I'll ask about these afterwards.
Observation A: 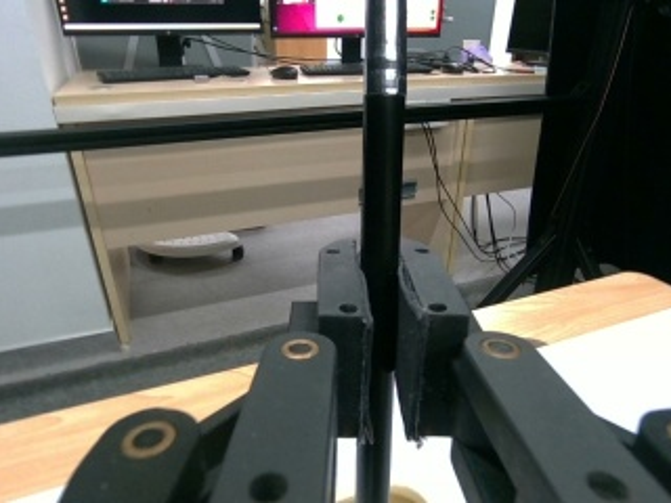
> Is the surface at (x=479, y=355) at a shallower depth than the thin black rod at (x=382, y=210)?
Yep
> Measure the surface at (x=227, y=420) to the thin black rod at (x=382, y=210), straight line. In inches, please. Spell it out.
Two inches
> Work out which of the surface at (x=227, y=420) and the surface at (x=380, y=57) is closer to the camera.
The surface at (x=227, y=420)
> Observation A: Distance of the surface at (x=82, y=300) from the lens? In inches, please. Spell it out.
Fifty inches
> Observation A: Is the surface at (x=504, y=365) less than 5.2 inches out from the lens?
Yep
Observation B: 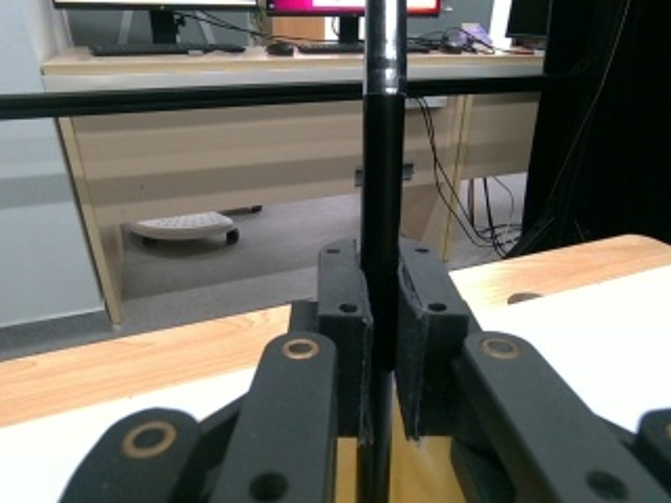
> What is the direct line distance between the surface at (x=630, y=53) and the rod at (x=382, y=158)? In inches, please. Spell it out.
Fifty-seven inches
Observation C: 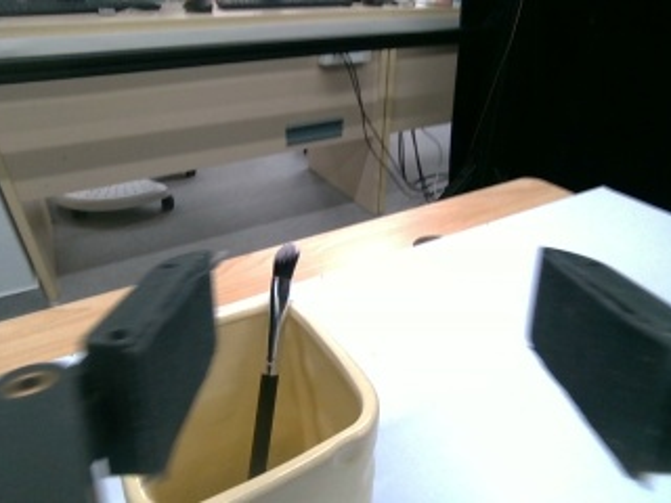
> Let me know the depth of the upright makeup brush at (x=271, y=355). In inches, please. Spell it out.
Seven inches
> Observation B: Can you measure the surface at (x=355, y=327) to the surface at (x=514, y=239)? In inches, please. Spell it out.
Seventy-six inches
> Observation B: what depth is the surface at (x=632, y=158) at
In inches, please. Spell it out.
Fifty-three inches
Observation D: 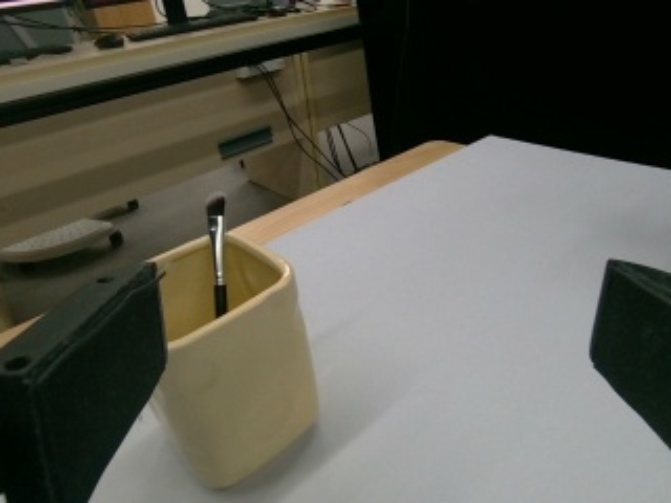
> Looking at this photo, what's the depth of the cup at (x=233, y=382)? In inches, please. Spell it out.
Eight inches
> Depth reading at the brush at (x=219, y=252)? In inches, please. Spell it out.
Ten inches
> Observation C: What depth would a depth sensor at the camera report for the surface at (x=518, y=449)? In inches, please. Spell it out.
Ten inches
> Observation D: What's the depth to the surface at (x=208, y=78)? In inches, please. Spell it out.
Fifty-five inches
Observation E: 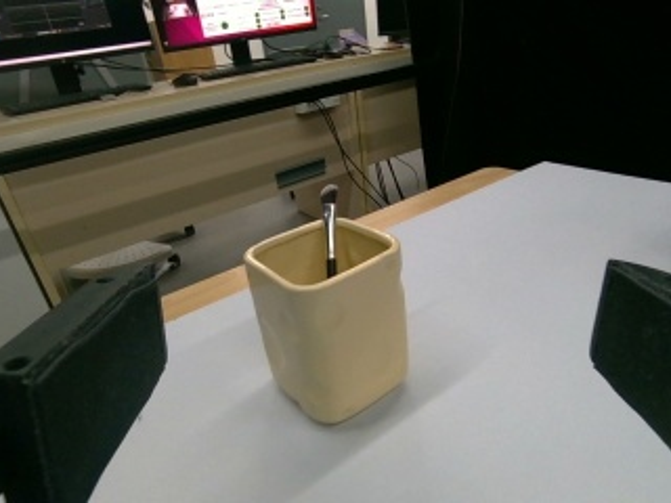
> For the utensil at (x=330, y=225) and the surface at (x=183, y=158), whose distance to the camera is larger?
The surface at (x=183, y=158)
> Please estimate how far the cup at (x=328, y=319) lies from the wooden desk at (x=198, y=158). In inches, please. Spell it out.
Fifty-two inches
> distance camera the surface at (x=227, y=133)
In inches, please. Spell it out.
Fifty-eight inches
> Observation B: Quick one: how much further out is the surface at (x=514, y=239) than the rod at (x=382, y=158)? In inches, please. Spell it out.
Seventy inches
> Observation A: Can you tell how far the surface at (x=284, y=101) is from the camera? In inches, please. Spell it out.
Forty-eight inches
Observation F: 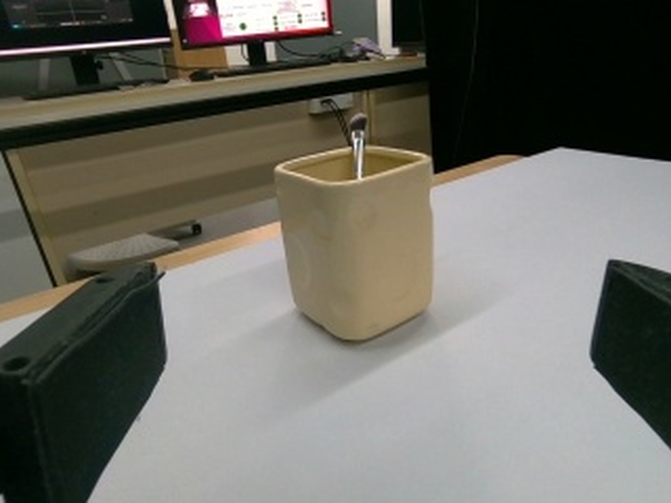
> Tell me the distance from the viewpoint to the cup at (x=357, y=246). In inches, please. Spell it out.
Ten inches
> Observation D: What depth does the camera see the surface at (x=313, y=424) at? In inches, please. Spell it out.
Eleven inches
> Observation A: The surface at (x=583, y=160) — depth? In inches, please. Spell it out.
Fifty-one inches
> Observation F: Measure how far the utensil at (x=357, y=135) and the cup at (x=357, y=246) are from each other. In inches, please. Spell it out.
Four inches
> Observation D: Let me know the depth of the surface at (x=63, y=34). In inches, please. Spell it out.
Sixty-three inches
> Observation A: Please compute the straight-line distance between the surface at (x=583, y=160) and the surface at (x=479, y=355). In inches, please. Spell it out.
Fifty-six inches
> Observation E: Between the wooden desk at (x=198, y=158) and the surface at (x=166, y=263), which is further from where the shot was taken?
The surface at (x=166, y=263)
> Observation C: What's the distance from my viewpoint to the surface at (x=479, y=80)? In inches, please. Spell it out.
Fifty-four inches
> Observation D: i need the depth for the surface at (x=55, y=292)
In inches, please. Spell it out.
Sixty-three inches
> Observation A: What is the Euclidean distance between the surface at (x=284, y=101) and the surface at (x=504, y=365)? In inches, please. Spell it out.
Forty-nine inches
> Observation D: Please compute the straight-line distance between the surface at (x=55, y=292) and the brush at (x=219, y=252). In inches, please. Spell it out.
Sixty-four inches
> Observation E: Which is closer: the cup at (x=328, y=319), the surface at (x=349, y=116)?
The cup at (x=328, y=319)
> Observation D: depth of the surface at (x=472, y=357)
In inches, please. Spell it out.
Twelve inches
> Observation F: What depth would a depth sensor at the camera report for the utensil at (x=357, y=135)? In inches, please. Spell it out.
Thirteen inches
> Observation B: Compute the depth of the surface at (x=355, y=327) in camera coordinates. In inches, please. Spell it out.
Three inches
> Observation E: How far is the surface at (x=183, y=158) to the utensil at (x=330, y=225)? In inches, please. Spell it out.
Forty-nine inches
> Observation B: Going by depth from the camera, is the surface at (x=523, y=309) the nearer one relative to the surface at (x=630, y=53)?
Yep
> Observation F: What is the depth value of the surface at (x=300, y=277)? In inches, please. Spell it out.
Twelve inches
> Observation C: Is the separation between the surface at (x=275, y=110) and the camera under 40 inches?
Nope
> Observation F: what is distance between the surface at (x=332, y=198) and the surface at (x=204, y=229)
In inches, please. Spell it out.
Eighty-four inches
